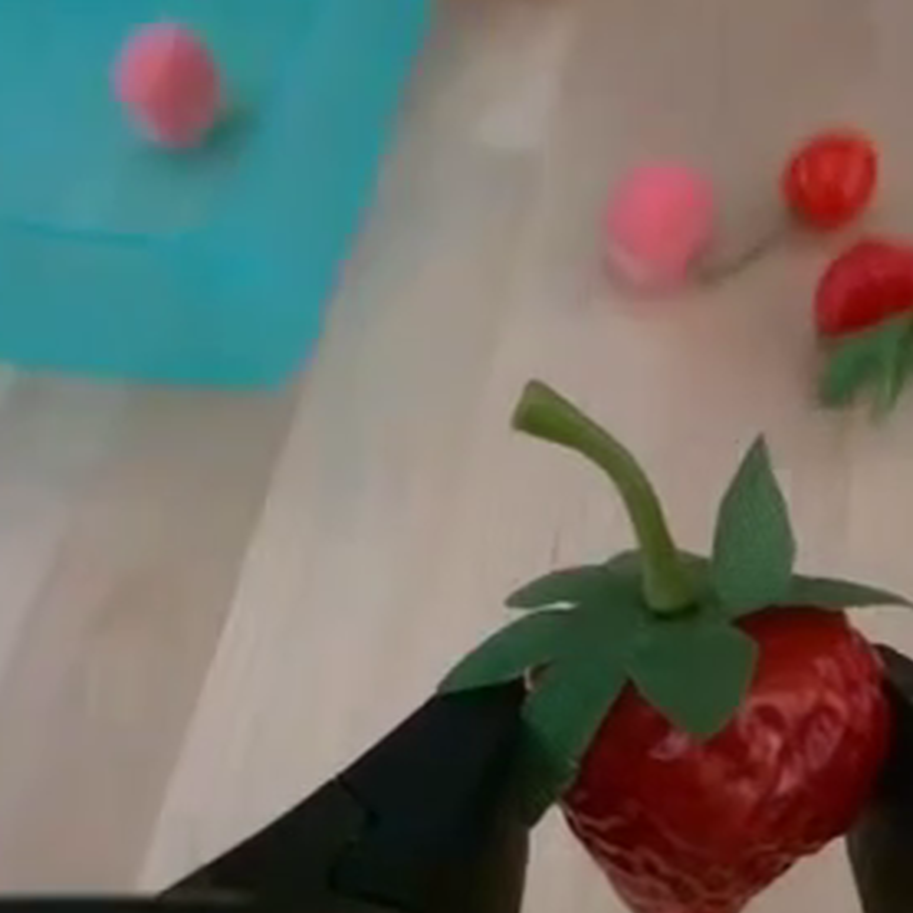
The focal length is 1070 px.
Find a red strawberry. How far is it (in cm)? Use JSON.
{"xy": [707, 720], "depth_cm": 8.4}
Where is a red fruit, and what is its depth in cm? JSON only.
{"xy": [832, 169], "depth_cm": 27.7}
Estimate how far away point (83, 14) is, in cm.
35.3
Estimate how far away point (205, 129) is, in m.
0.319
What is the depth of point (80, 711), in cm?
23.3
